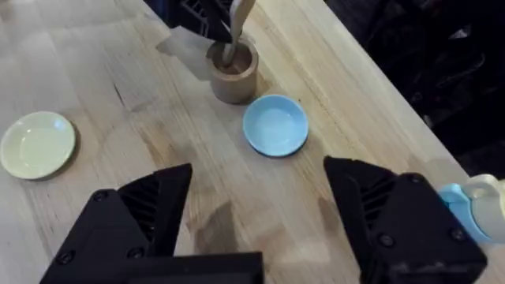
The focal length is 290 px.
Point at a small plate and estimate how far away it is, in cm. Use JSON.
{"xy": [37, 145], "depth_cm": 33.0}
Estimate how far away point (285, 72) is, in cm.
38.3
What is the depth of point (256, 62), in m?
0.319
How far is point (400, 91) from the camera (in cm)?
102.9
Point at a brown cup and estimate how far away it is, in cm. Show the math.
Position in the image: (233, 77)
Edges: (211, 74), (256, 70)
Apparent span = √((256 − 211)² + (74 − 70)²) = 45 px
Physical span ≈ 5.0 cm
Depth = focal length × physical span / apparent span = 290 × 5.0 / 45 = 32.2 cm
